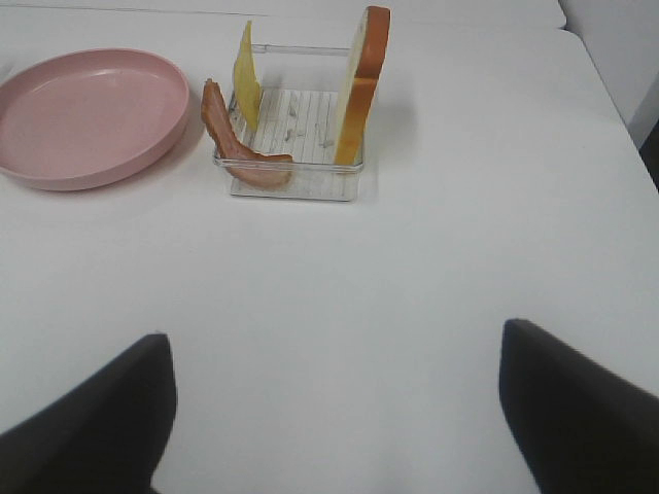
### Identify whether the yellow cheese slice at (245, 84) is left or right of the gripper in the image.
left

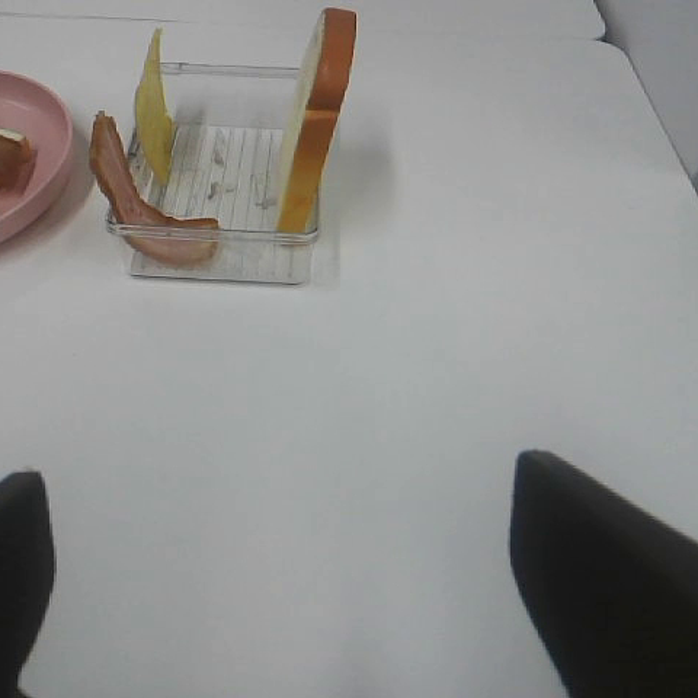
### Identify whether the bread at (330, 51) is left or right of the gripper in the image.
right

